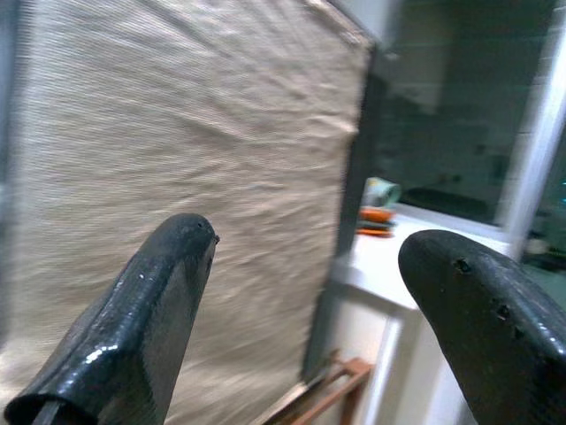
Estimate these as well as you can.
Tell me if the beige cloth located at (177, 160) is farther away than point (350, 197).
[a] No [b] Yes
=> a
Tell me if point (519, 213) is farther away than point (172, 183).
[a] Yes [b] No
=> a
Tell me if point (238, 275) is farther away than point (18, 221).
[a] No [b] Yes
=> b
